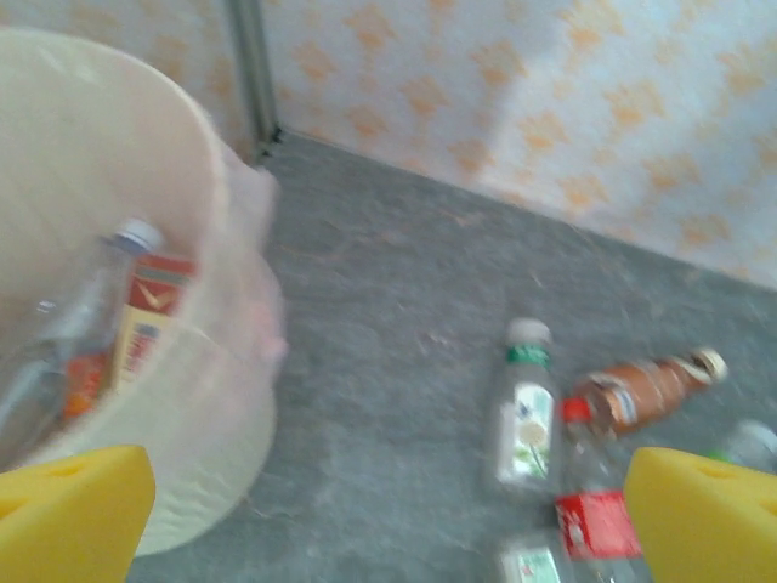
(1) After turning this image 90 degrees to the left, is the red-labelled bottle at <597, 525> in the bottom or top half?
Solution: top
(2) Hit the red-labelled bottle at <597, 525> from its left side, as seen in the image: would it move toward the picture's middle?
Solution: no
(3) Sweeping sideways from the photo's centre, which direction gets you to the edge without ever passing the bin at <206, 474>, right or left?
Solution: right
